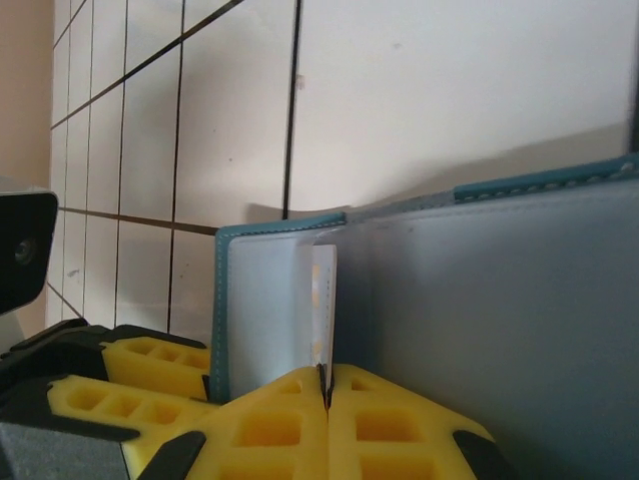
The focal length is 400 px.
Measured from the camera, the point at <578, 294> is seven centimetres away.
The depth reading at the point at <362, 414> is seven centimetres.
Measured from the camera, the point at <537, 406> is seven centimetres away.
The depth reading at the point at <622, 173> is seven centimetres.
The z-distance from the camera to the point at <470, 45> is nine centimetres.
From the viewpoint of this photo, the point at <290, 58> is fourteen centimetres away.
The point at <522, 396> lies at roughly seven centimetres from the camera.
